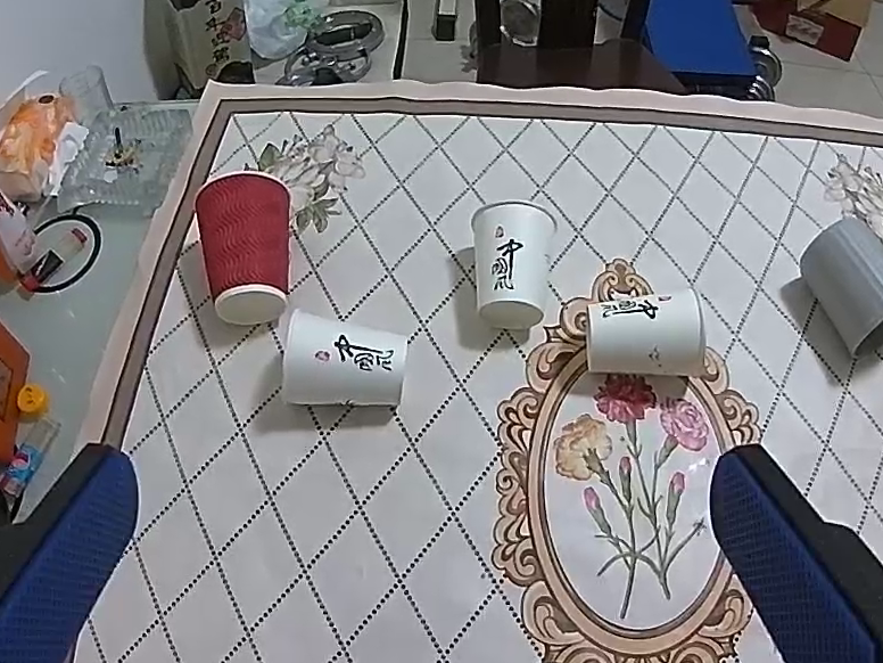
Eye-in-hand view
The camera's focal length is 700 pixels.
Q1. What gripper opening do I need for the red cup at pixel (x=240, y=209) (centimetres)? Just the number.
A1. 7.1

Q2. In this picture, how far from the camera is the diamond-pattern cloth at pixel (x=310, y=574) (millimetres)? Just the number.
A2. 440

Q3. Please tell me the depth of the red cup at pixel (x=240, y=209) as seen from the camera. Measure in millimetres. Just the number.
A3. 555

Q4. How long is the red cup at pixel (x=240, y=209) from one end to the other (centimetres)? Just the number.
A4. 12.6

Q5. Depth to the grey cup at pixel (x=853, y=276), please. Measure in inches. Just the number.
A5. 19.6

